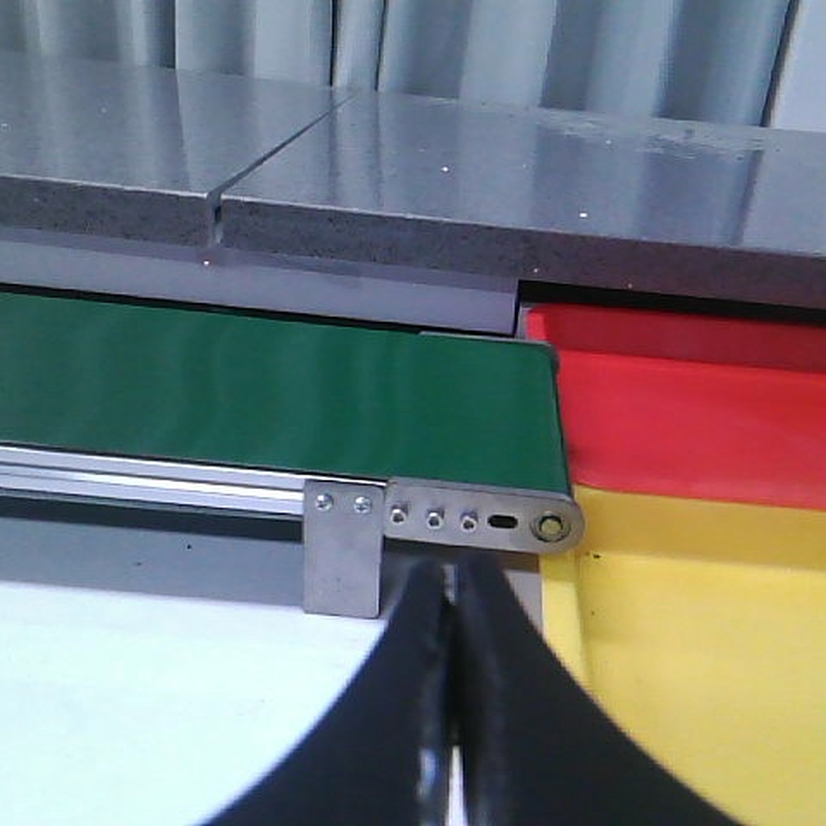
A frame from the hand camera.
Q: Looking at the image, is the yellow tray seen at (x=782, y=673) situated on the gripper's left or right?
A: Right.
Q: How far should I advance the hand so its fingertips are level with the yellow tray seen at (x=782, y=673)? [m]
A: 0.194 m.
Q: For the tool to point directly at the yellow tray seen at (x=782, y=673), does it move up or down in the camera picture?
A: Down.
